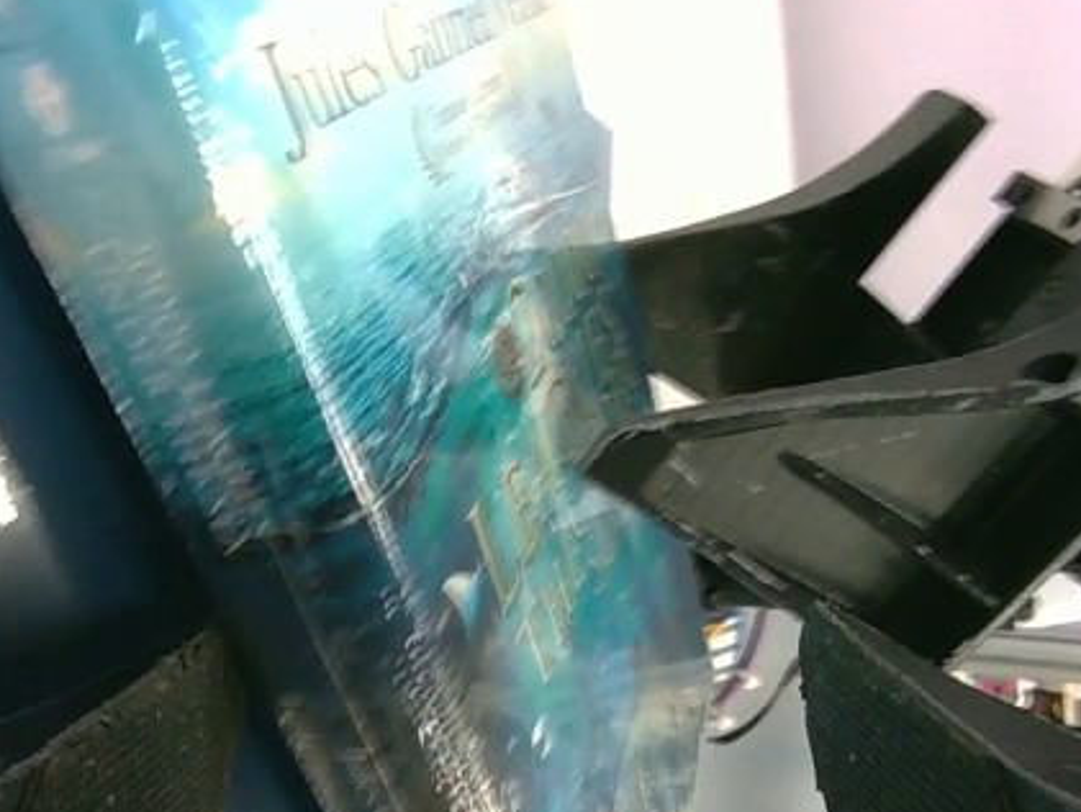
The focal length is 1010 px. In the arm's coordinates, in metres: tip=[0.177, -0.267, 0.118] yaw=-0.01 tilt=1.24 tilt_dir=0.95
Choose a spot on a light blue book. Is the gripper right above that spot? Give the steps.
Light blue book: at (296, 152)
Going straight down, the gripper lands at: (503, 630)
Offset right in the picture ≈ -0.046 m
Offset up in the picture ≈ 0.058 m
Picture right, in the arm's axes = (cos(yaw), sin(yaw)) = (cos(-0.01), sin(-0.01)) = (1.000, -0.010)
Picture up, in the arm's axes = (-sin(yaw), cos(yaw)) = (0.010, 1.000)
Move = offset right × picture right + offset up × picture up = -0.046 × (1.000, -0.010) + 0.058 × (0.010, 1.000) = (-0.045, 0.058) m
Goal = tip + move = (0.177, -0.267) + (-0.045, 0.058) = (0.132, -0.209) m
Distance to move = √((-0.045)² + 0.058²) = 0.073 m
Lined up (within 0.02 m)? 0.073 ≥ 0.02, so no
